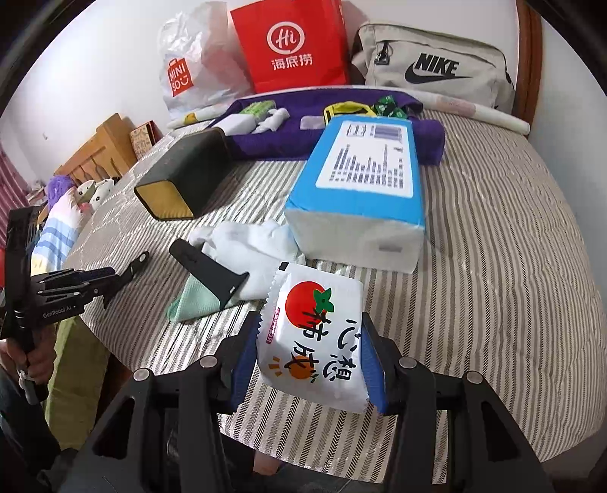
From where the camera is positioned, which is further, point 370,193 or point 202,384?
point 370,193

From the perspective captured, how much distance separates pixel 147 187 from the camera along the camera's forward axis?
0.703 ft

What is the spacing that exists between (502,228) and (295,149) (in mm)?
255

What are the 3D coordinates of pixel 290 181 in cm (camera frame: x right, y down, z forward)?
(-2.0, -8.9, 25.8)

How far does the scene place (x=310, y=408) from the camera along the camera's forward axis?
12.8cm

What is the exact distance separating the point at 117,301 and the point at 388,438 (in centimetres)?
29.7

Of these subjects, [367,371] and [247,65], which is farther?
[247,65]

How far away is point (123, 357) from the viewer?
0.16 m

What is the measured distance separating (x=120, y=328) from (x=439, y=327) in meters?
0.30

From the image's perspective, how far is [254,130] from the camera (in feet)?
1.12

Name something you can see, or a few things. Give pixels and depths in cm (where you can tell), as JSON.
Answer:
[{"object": "mint-green cloth", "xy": [190, 303], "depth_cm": 16.9}, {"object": "red bag", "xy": [292, 46]}, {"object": "grey pouch", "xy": [433, 61]}, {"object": "white cloth", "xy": [247, 243], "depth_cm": 17.6}, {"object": "blue tissue pack", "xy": [360, 182], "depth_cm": 14.5}, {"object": "striped bedcover", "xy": [493, 303], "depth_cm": 14.0}]

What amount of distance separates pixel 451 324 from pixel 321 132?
239 millimetres

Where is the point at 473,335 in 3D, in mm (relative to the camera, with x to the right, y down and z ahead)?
(119, 56, 131)

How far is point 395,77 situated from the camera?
13.33 inches

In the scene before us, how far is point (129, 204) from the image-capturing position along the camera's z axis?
322 millimetres

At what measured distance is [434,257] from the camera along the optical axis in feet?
0.56

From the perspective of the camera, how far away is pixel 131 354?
0.16 meters
